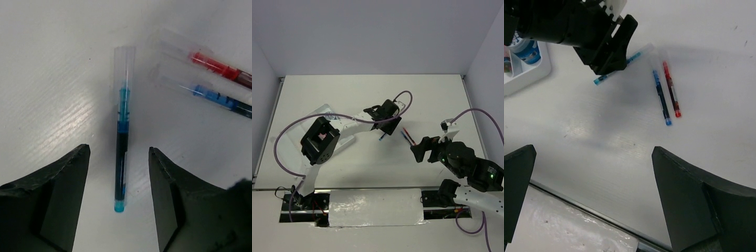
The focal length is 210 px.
* **measured fingertip distance to the blue roll at pixel 528,50:** 409 mm
